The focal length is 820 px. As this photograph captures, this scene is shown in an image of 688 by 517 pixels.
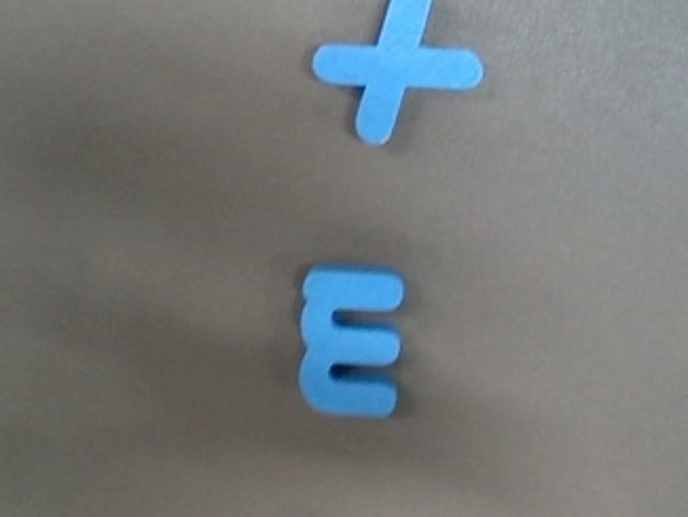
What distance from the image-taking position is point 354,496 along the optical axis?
0.21 meters

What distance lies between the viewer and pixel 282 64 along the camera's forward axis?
18.9cm

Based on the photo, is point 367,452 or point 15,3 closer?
point 15,3

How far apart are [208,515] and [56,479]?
0.137ft

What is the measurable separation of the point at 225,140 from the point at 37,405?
8.6 centimetres

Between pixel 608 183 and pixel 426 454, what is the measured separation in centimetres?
8.1

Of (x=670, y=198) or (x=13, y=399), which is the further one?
(x=13, y=399)

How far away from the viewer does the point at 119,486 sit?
216 mm

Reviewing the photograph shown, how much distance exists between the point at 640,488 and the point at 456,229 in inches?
3.23

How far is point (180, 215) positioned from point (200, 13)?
0.156 ft

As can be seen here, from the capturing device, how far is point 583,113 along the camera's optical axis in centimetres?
18.8

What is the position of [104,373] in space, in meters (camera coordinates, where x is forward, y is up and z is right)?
(0.209, -0.030, -0.061)

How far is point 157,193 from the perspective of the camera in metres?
0.20

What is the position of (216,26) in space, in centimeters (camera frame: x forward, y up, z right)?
(18.7, 5.3, -2.9)

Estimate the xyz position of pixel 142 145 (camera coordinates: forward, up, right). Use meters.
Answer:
(0.195, 0.027, -0.048)

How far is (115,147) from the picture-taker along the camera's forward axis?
7.68 inches

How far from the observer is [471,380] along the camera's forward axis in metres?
0.20

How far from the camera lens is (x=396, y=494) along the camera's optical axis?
0.21m

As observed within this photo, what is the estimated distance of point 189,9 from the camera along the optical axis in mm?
187

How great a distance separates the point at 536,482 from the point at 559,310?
0.05 meters

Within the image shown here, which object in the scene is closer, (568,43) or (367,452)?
(568,43)
